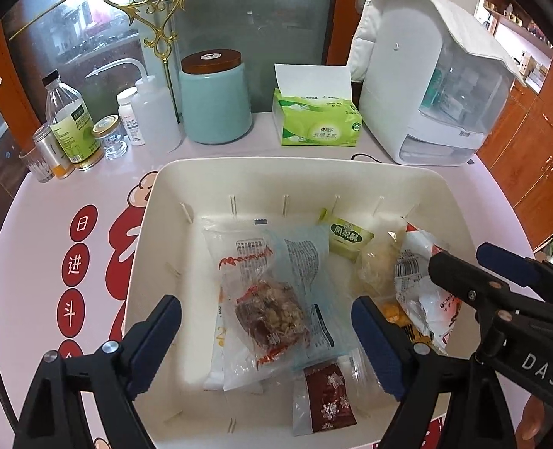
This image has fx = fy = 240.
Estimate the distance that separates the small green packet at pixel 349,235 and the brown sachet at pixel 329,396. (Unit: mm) About 166 mm.
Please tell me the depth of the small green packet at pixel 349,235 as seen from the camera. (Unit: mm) It's 254 mm away.
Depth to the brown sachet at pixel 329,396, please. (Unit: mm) Approximately 153 mm.
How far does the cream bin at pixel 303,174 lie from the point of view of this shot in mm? Estimated at 230 mm.
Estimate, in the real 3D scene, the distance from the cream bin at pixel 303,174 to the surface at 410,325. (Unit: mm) roughly 177 mm
